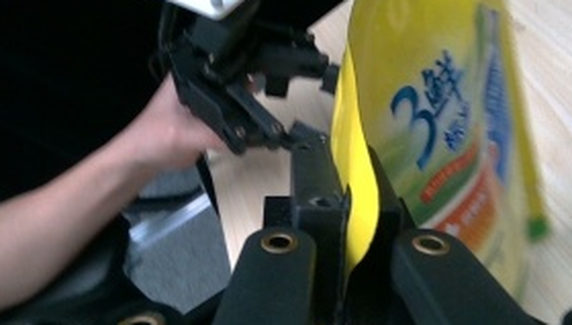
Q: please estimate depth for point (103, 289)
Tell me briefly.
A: The range from the camera to point (103, 289) is 40.7 centimeters.
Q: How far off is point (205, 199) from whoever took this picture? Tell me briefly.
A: Along the camera's viewing axis, point (205, 199) is 142.7 centimeters out.
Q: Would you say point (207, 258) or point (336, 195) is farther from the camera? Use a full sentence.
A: Of point (207, 258) and point (336, 195), the more remote from the camera is point (207, 258).
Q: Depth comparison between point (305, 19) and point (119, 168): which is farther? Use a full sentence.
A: When point (305, 19) and point (119, 168) are compared by camera distance, the farther is point (305, 19).
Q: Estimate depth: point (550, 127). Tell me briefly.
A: The scene depth at point (550, 127) is 27.6 centimeters.
